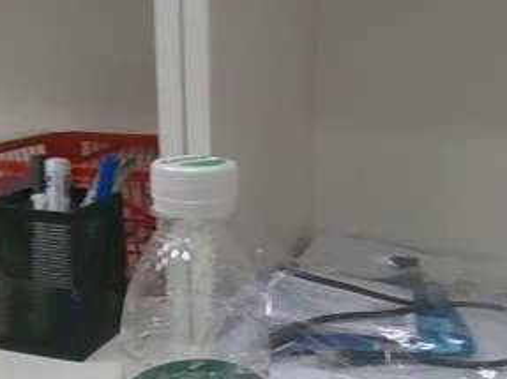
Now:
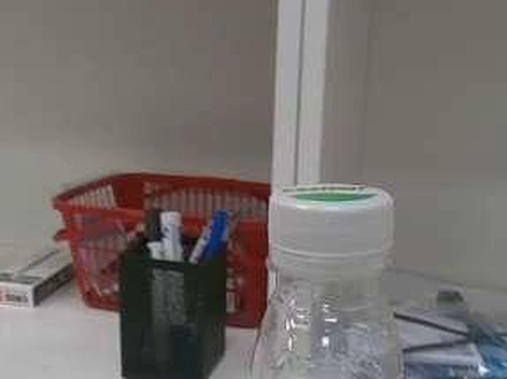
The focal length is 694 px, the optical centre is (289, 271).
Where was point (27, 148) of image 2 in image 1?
out of view
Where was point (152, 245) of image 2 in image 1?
[36, 197]
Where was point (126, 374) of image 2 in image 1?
[2, 345]
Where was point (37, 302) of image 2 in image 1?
out of view
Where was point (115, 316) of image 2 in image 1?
hidden
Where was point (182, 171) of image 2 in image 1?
[122, 129]
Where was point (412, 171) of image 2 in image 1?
[369, 121]
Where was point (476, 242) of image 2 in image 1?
[444, 202]
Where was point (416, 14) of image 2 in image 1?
out of view
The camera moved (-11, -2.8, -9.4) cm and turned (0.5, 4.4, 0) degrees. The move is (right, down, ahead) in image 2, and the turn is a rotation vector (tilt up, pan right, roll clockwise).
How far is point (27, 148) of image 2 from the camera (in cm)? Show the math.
Match in image 1: out of view, so can't triangulate
Depth by eye ≈ 86.9 cm
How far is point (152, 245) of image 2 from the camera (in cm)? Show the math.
Match in image 1: (36, 197)
Lens distortion: small
With the camera's turn undone = (36, 197) rotated by (-0.5, -4.4, 0) degrees = (-26, 201)
Parallax in x = -26 − 152 = -178 px
Pixels from centre = -26 − 289 = -315 px
Depth = (focal length × move right − pixels from centre × move ahead) ÷ parallax = (694 × (-11) − (-315) × (-9.4)) ÷ (-178) = (-7634 − 2961) ÷ (-178) = -10595 ÷ (-178) = 59.5 cm
